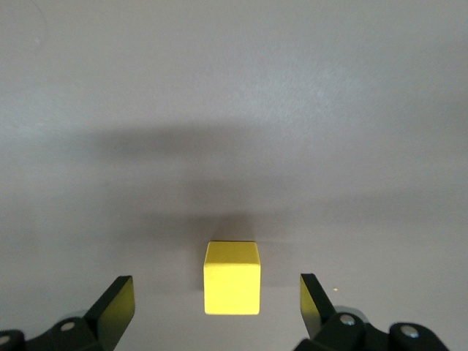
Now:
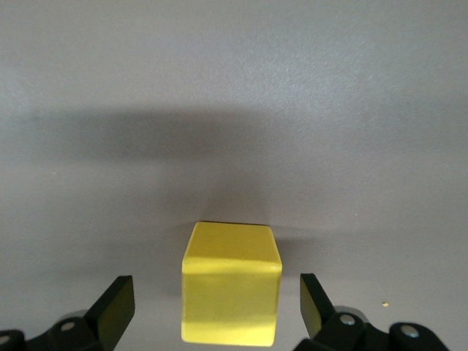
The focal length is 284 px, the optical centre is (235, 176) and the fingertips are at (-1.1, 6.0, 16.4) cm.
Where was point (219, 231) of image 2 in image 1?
[223, 246]
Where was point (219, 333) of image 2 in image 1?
[227, 308]
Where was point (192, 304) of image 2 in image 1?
[210, 291]
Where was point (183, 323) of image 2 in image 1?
[205, 303]
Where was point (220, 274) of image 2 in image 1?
[225, 273]
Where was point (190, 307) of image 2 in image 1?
[209, 293]
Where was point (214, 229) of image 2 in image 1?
[220, 245]
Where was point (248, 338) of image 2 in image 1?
[244, 310]
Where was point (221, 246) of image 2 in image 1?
[225, 255]
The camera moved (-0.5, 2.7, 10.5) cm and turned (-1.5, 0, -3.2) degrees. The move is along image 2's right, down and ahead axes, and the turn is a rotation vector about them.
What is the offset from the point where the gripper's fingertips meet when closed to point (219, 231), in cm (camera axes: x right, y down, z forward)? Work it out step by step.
Match in image 1: (223, 246)
Lens distortion: small
Corrected for the turn = (223, 246) rotated by (1.5, 0, 3.2) degrees = (219, 237)
Disparity in y = 237 - 231 = 6 px, too small to triangulate
Depth by eye ≈ 17.3 cm
Right of the camera = (x - centre x) * depth / focal length = (219 - 235) * 17.3 / 284 = -1.0 cm
Down from the camera = (y - centre y) * depth / focal length = (231 - 176) * 17.3 / 284 = 3.4 cm
From the fingertips = (right, down, depth) - fingertips = (-1.0, 3.4, 17.3) - (-1.1, 6.0, 16.4) = (0.1, -2.6, 0.9) cm
Would closing now pinch that exact spot? no
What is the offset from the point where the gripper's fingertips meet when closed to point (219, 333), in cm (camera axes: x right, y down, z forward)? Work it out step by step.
Match in image 1: (227, 308)
Lens distortion: small
Corrected for the turn = (227, 308) rotated by (1.5, 0, 3.2) degrees = (220, 298)
Disparity in y = 298 - 333 = -35 px
Pixels from centre = 298 - 176 = 122 px
Depth = (focal length * move down - pixels from centre * move ahead) / disparity = (284 * 2.7 - 122 * 10.5) / (-35) = (766.8 - 1281) / (-35) = -514.2 / (-35) = 14.7 cm
Right of the camera = (x - centre x) * depth / focal length = (219 - 235) * 14.7 / 284 = -0.8 cm
Down from the camera = (y - centre y) * depth / focal length = (333 - 176) * 14.7 / 284 = 8.1 cm
From the fingertips = (right, down, depth) - fingertips = (-0.8, 8.1, 14.7) - (-1.1, 6.0, 16.4) = (0.3, 2.1, -1.7) cm
Would closing now pinch that exact spot? no
